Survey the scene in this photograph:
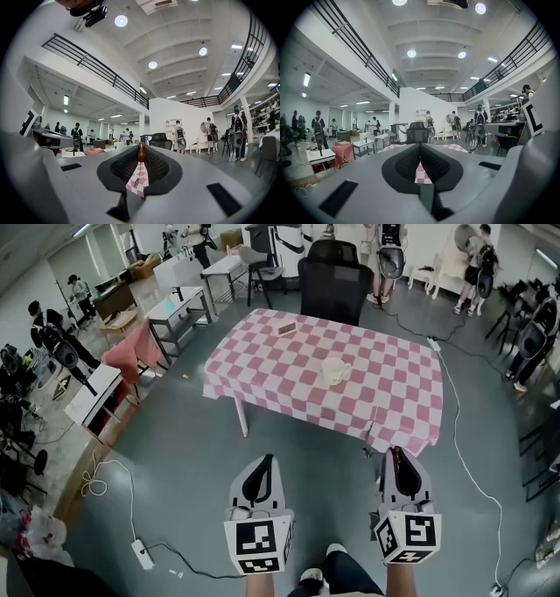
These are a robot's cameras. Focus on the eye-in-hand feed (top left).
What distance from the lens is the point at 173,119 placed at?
385.0cm

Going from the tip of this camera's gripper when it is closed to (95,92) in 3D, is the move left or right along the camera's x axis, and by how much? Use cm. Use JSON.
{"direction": "left", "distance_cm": 157.7}

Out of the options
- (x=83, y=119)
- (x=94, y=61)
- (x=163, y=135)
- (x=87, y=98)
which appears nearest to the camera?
(x=163, y=135)

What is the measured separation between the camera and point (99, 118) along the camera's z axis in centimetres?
584.0

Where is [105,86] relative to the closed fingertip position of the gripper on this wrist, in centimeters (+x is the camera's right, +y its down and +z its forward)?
(-130.1, -101.3, 203.8)

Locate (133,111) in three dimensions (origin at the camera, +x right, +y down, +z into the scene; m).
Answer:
(-0.583, -0.072, 4.791)

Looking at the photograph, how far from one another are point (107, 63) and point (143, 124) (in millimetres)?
3916

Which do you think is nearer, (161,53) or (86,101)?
(86,101)

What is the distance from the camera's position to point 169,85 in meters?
7.161

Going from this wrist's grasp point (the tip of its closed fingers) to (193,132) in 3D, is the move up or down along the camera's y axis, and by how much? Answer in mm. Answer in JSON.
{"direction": "down", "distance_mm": 1108}

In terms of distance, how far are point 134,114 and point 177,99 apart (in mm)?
6994

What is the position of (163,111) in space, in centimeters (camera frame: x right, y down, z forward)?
(147.2, -9.9, 446.0)

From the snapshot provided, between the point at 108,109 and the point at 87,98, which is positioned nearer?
the point at 87,98

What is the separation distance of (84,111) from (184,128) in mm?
7179

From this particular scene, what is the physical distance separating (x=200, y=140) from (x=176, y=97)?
24.170ft

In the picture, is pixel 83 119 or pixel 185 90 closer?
pixel 83 119

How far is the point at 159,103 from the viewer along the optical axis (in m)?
4.778

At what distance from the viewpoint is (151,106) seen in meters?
5.082

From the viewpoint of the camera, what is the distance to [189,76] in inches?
217.64

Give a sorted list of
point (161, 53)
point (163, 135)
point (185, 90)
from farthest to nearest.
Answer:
point (185, 90) > point (161, 53) > point (163, 135)

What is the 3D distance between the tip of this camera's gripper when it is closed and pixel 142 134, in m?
3.870

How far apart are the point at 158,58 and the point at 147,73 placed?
1796mm

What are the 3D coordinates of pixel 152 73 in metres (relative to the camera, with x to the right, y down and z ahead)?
(1.096, -3.865, 5.875)

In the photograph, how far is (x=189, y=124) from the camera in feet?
11.161

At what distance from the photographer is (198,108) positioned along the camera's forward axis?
133.73 inches

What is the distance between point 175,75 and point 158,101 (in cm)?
362.9

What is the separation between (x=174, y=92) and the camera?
8.290 meters
